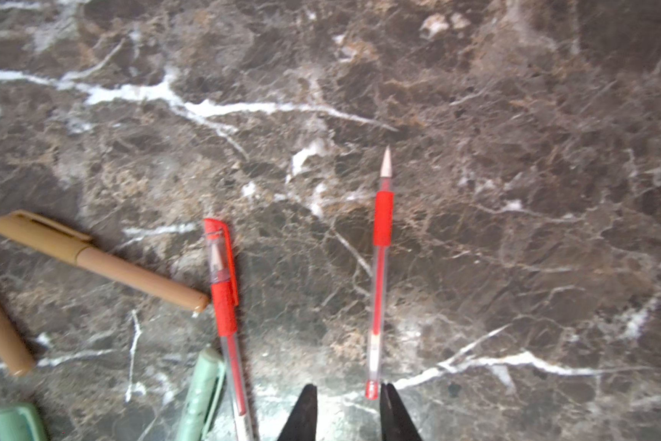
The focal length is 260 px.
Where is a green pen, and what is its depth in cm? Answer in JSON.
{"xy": [208, 379], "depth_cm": 15.2}
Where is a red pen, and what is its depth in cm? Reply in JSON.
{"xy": [385, 196], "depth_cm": 14.7}
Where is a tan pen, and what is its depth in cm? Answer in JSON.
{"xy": [75, 252], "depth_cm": 15.4}
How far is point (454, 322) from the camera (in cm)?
15.5
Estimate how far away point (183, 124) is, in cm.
16.1
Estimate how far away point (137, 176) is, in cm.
16.3
